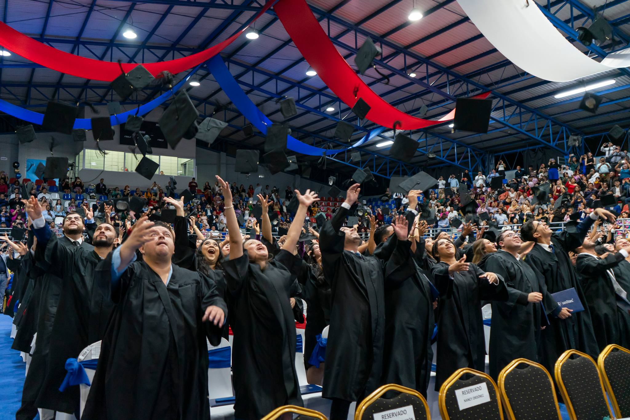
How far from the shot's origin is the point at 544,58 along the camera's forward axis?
239 inches

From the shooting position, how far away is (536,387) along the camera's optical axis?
2480mm

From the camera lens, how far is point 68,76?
641 inches

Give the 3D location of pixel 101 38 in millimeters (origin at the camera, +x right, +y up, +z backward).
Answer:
(-6234, 4998, -13602)

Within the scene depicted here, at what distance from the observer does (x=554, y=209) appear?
10289mm

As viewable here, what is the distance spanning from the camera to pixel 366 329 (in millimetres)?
3135

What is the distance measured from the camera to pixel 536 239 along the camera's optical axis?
4664mm

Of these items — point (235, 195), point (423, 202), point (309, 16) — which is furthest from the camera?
point (235, 195)

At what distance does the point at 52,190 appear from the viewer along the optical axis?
18.2 metres

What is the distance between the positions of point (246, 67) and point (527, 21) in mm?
11997

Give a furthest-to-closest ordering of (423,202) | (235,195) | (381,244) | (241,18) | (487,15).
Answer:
(235,195) → (423,202) → (241,18) → (487,15) → (381,244)

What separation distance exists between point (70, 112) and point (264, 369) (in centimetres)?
508

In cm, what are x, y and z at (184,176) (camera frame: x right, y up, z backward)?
(-659, 170, -2356)

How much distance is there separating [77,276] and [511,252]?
374 centimetres

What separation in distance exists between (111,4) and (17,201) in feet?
26.7

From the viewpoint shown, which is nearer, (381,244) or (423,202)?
(381,244)

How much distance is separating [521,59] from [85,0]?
1030 centimetres

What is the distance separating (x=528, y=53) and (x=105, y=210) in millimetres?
5362

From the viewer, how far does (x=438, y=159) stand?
76.6ft

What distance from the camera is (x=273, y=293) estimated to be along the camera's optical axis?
283 cm

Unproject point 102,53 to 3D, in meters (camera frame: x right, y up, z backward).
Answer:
(-6.54, 4.81, -14.33)

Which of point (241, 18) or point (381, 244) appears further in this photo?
point (241, 18)
